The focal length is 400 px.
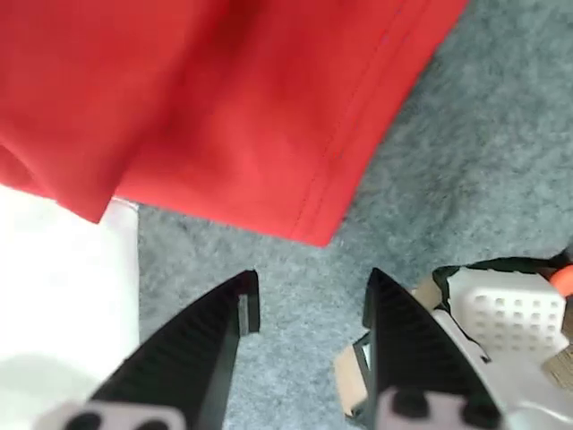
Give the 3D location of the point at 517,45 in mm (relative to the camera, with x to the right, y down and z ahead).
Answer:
(80, -59, 140)

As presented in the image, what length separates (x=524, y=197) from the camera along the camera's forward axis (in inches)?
6.94

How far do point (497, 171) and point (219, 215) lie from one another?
114 mm

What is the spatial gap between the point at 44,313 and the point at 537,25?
19.0 cm

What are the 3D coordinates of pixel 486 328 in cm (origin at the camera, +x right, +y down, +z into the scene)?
(9.6, 5.3, 19.4)

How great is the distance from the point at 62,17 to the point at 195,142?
52mm

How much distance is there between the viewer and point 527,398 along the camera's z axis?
0.593 feet

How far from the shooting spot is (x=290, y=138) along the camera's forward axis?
0.447 ft

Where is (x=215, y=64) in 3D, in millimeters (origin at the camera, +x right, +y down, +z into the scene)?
(-21, -45, 121)

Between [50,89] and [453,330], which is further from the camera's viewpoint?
[453,330]

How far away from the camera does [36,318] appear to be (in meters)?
0.13

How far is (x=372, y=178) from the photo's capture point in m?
0.16

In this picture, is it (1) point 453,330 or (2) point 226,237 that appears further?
(1) point 453,330

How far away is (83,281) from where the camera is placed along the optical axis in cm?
13.0

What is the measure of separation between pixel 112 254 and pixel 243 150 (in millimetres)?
55

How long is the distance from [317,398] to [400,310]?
134mm

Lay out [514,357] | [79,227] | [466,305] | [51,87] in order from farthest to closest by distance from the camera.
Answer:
[514,357], [466,305], [79,227], [51,87]

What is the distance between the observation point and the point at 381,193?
0.528 ft

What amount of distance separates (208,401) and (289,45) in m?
0.10

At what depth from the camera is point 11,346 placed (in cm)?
13.0

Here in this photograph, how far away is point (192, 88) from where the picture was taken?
0.12 meters

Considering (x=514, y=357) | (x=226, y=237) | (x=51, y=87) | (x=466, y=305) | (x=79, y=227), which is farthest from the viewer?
(x=514, y=357)

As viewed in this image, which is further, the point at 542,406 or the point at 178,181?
the point at 542,406
